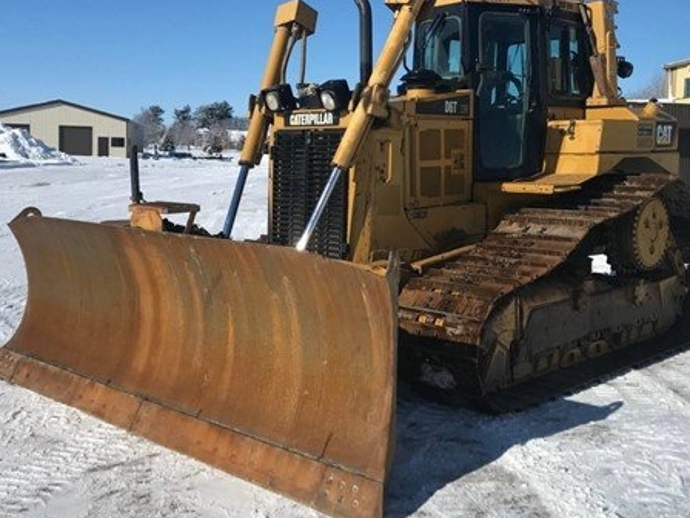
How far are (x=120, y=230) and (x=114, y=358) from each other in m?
0.83

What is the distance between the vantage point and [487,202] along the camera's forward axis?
6.21 meters

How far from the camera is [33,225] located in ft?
18.6

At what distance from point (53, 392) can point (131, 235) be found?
1176mm

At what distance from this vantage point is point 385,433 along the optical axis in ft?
12.2

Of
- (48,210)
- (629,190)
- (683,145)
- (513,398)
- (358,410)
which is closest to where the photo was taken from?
(358,410)

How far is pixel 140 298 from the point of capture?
5114 millimetres

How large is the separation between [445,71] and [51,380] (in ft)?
12.0

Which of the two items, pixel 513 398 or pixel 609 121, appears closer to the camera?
pixel 513 398

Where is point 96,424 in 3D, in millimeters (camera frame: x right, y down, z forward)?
(-1452, 965, 4780)

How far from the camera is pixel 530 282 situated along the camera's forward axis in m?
5.10

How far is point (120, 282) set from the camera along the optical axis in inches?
206

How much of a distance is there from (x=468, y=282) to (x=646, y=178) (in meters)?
2.27

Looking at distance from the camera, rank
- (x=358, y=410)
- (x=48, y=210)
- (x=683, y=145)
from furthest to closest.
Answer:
(x=683, y=145) → (x=48, y=210) → (x=358, y=410)

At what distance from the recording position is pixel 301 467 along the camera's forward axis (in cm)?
389

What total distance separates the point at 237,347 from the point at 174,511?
1065mm

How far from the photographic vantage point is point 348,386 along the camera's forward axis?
13.1 feet

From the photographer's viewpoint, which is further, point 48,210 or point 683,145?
point 683,145

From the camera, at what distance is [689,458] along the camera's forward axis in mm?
4259

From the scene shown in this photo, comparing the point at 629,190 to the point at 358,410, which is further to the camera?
the point at 629,190

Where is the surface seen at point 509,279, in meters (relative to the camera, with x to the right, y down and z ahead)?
(1.02, 0.13, 4.95)

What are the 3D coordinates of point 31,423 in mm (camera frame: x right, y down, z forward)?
(-1828, 954, 4785)

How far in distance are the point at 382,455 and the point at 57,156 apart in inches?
1964
